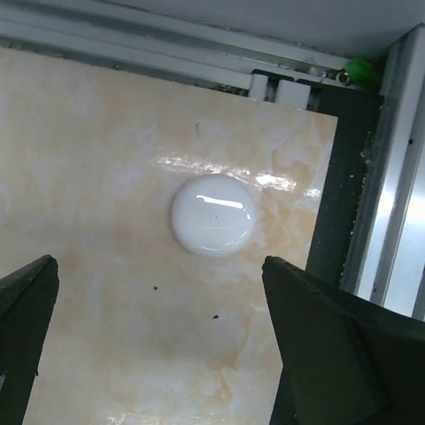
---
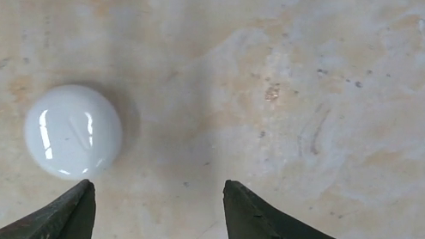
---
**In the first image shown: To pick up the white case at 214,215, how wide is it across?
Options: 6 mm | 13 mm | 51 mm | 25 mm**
51 mm

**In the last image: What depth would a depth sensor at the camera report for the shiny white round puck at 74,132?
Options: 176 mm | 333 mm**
176 mm

